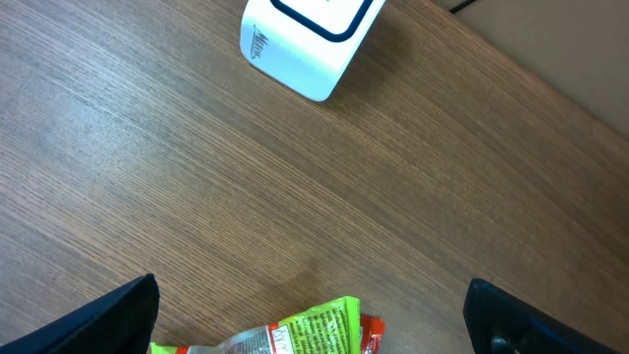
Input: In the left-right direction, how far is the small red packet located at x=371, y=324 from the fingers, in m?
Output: It comes to 0.052 m to the right.
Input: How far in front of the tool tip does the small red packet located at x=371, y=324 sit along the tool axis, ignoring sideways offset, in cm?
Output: The small red packet located at x=371, y=324 is 12.7 cm ahead.
